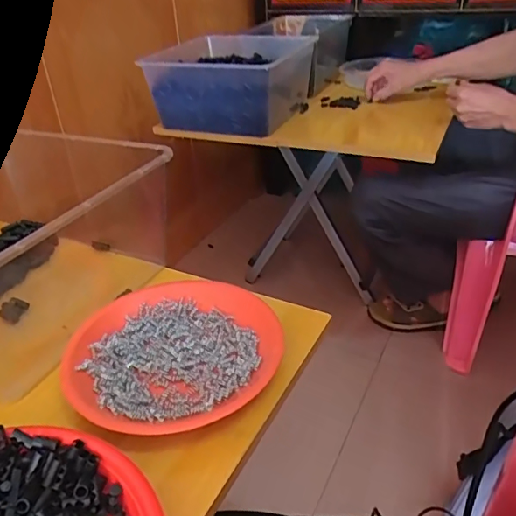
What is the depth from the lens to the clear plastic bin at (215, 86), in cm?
104.3
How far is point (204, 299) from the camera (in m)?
0.45
